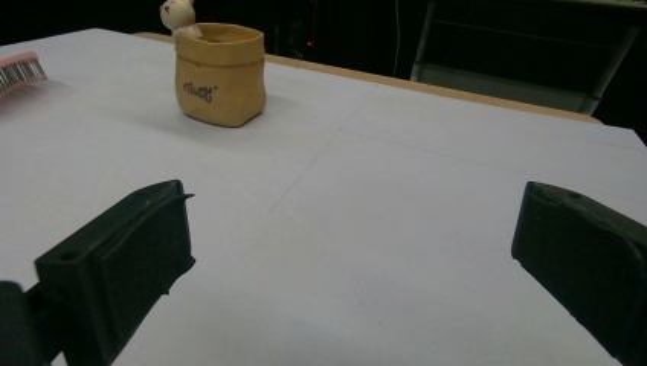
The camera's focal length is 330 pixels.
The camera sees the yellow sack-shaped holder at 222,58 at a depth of 27.4 centimetres.
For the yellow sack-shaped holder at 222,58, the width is 7.7 centimetres.
